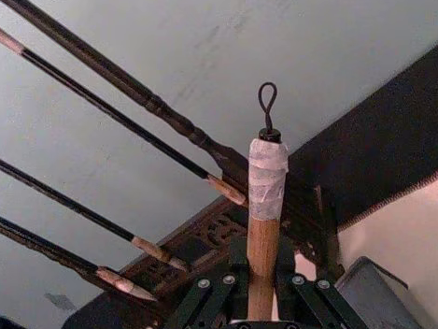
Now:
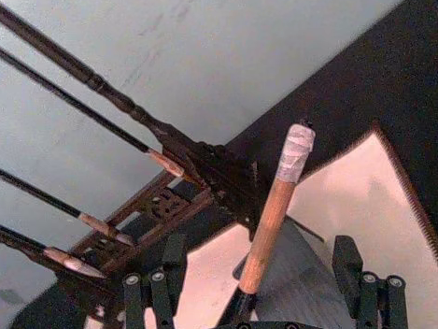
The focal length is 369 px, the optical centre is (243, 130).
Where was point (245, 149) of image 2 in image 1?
[303, 167]
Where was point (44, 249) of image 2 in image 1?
[96, 269]
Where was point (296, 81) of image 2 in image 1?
[360, 95]
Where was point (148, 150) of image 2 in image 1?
[207, 175]
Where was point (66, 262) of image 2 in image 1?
[118, 283]
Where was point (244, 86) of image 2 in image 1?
[303, 100]
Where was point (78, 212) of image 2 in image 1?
[132, 236]
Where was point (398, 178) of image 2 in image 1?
out of view
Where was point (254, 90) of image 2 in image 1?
[314, 104]
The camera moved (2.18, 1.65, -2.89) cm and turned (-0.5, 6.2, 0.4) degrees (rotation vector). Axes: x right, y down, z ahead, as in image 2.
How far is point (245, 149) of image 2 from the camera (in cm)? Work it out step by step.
Same point in image 1: (303, 167)
Lens distortion: small
With the camera's turn undone = (303, 167) rotated by (0.5, -6.2, -0.4) degrees = (263, 163)
Parallax in x = 263 - 245 = 18 px
Pixels from centre = 263 - 243 = 20 px
Depth = (focal length * move right - pixels from centre * move ahead) / parallax = (369 * 2.18 - 20 * (-2.89)) / 18 = (804.42 - (-57.8)) / 18 = 862.22 / 18 = 47.9 cm
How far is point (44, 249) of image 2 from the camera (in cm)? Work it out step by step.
Same point in image 1: (96, 269)
Lens distortion: small
With the camera's turn undone = (96, 269) rotated by (0.5, -6.2, -0.4) degrees = (49, 274)
Parallax in y = 274 - 249 = 25 px
Pixels from centre = 274 - 130 = 144 px
Depth = (focal length * move down - pixels from centre * move ahead) / parallax = (369 * 1.65 - 144 * (-2.89)) / 25 = (608.85 - (-416.16)) / 25 = 1025.01 / 25 = 41.0 cm
